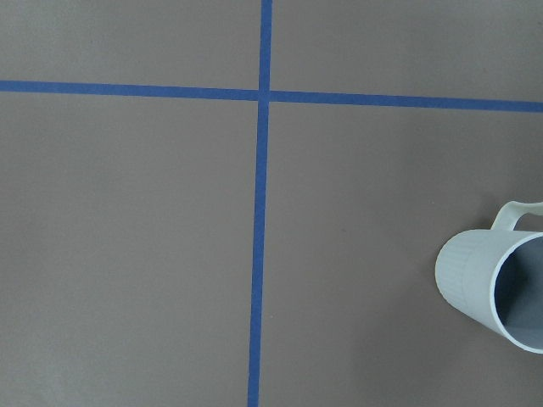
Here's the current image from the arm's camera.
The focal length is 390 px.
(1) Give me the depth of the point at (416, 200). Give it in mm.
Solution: 361
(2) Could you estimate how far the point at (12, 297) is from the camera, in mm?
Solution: 349
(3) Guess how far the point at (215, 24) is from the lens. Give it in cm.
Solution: 35.6
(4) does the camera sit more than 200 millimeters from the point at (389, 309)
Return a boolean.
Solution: True
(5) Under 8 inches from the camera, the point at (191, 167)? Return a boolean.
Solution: False
